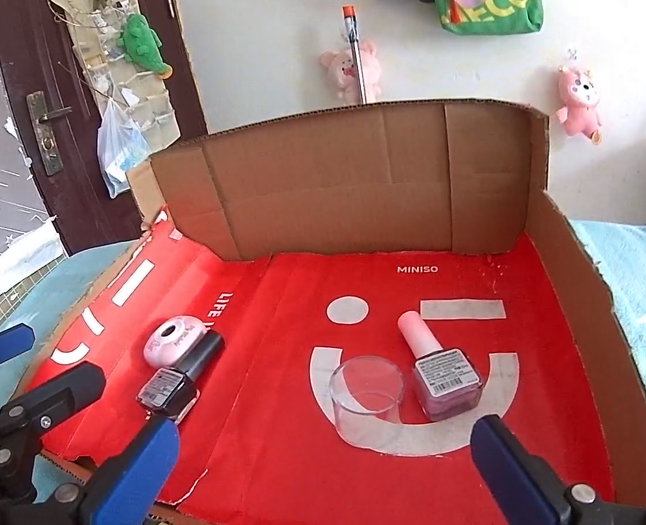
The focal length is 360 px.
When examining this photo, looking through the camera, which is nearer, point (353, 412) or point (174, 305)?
point (353, 412)

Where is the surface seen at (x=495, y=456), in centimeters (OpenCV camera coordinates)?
(4.9, 5.2, 7.9)

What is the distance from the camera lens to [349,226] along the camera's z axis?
1.055ft

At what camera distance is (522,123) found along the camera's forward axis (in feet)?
0.751

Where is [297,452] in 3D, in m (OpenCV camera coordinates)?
(-0.014, 0.104, 0.174)

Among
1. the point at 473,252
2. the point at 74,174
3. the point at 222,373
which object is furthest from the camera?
the point at 74,174

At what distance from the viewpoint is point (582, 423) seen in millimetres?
131

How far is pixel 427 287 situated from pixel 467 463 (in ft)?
0.498

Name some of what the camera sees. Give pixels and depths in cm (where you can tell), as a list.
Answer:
- clear cup [366, 393]
- pink bottle [442, 373]: 18.0 cm

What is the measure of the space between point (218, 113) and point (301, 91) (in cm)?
38.6

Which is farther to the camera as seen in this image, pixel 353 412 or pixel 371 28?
pixel 371 28

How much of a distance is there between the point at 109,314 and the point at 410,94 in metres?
1.140

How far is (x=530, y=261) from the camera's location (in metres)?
0.252

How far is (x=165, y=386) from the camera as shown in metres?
0.205

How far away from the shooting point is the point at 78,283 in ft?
1.447

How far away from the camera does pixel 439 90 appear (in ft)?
3.457

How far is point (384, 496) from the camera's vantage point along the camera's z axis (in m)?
0.144

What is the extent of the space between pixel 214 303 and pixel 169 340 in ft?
0.256
